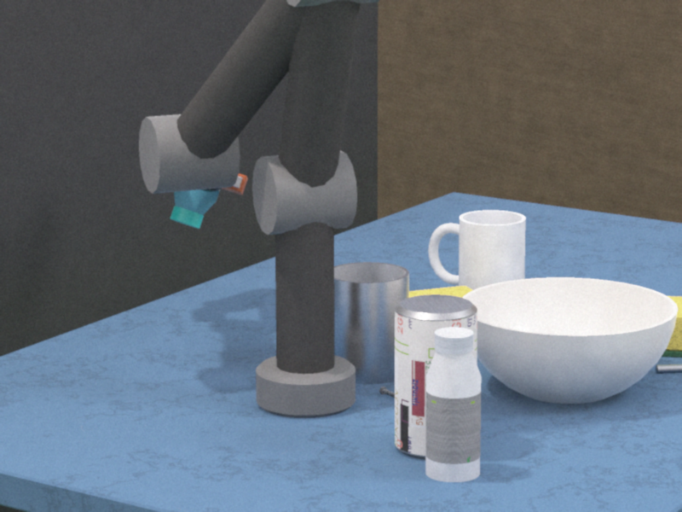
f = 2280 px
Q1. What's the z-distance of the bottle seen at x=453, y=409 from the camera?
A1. 176 centimeters

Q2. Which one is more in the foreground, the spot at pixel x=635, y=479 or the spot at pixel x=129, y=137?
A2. the spot at pixel x=635, y=479

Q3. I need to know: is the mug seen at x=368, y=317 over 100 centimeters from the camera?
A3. yep

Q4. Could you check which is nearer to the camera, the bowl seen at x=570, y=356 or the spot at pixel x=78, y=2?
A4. the bowl seen at x=570, y=356

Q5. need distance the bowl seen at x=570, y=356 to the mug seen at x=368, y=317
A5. 20 centimeters

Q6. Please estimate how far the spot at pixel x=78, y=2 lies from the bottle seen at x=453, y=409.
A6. 76 centimeters

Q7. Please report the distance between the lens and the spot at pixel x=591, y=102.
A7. 550 centimeters

